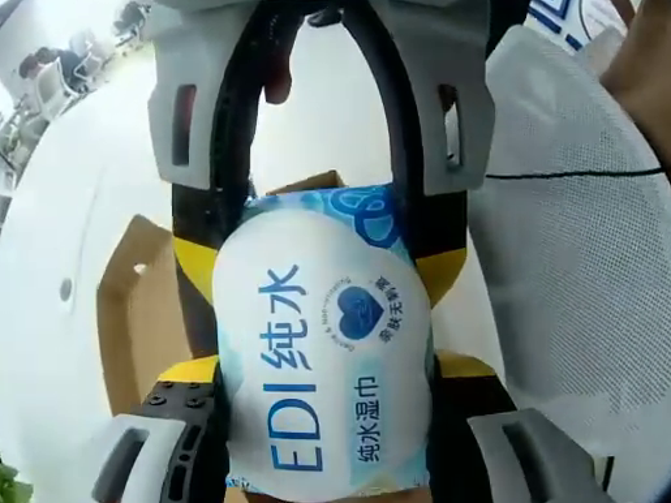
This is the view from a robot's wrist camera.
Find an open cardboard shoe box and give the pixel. (138, 313)
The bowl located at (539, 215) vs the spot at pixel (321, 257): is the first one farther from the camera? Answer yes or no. Not in frame.
